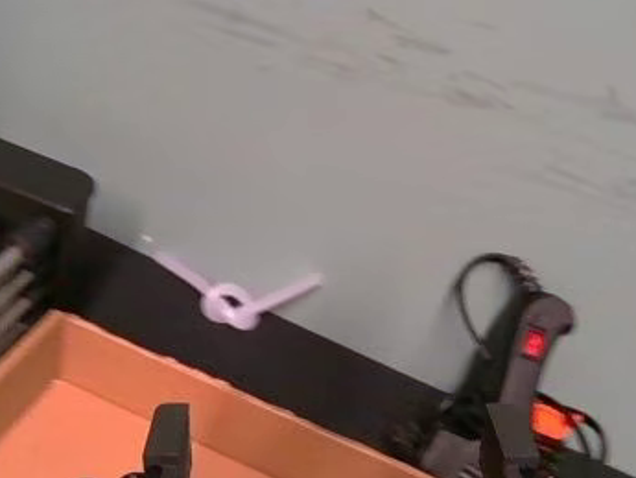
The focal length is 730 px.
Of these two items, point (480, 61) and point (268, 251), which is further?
point (268, 251)

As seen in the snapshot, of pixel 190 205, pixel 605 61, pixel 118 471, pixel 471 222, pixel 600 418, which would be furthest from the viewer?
pixel 190 205

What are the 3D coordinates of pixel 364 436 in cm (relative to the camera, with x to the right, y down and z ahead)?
(2.3, 9.7, 36.3)

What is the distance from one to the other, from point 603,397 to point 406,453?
0.11 m

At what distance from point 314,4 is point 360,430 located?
20.6 centimetres

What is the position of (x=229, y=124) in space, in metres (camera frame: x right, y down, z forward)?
(-0.046, -0.059, 0.371)

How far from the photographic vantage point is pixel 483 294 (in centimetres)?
36.2

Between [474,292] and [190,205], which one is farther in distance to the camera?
[190,205]

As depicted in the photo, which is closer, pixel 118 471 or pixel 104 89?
pixel 118 471

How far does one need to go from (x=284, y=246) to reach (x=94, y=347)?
0.12m

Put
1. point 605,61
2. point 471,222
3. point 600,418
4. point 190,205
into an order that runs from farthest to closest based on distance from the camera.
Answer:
point 190,205, point 600,418, point 471,222, point 605,61

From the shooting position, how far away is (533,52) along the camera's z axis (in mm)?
297

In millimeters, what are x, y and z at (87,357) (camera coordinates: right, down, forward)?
(-105, 53, 331)

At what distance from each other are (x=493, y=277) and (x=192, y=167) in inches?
6.61

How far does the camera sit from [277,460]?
0.32 meters

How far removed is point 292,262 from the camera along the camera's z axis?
1.307 ft

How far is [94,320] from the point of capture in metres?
0.38

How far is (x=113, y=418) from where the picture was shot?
1.096ft

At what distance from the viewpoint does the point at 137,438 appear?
1.077ft

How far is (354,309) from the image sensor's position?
397 millimetres

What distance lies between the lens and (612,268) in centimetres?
33.1

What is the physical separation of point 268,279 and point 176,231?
2.40 inches

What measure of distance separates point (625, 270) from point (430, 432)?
0.12m
